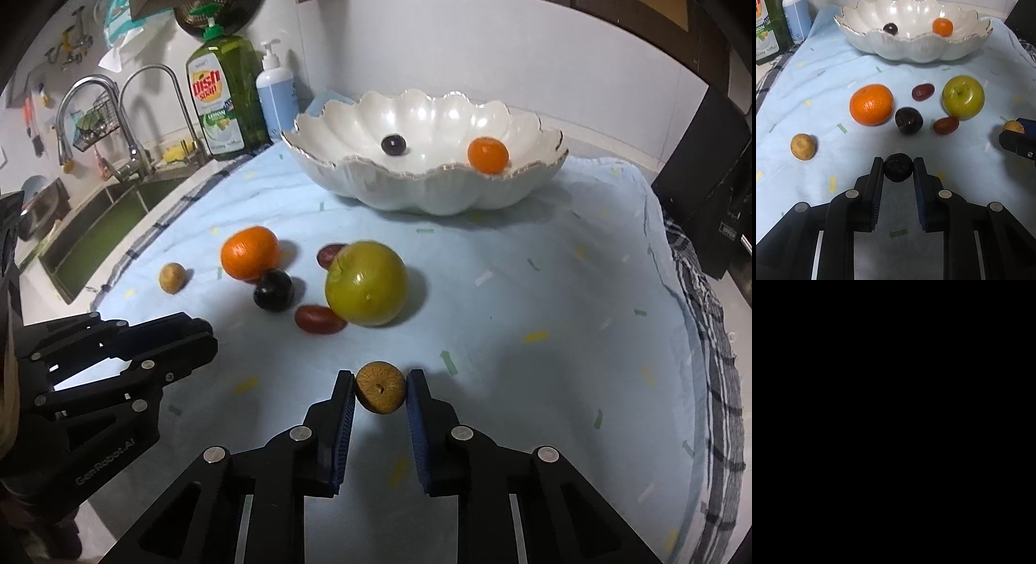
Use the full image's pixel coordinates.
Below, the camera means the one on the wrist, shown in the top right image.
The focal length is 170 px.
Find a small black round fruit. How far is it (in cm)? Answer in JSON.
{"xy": [898, 167], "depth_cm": 11.2}
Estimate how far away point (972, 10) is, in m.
0.286
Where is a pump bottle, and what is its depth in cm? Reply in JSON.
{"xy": [796, 11], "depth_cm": 26.7}
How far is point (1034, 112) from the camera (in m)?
0.190
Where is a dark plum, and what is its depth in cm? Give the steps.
Location: (908, 121)
Opposite edges: (903, 107), (915, 133)
Size in pixels = √((915 - 903)² + (133 - 107)²) = 29 px
Physical size ≈ 2.9 cm
Depth = focal length × physical size / size in pixels = 170 × 2.9 / 29 = 17.0 cm
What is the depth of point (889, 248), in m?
0.103
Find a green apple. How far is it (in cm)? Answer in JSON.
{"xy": [963, 97], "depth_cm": 16.0}
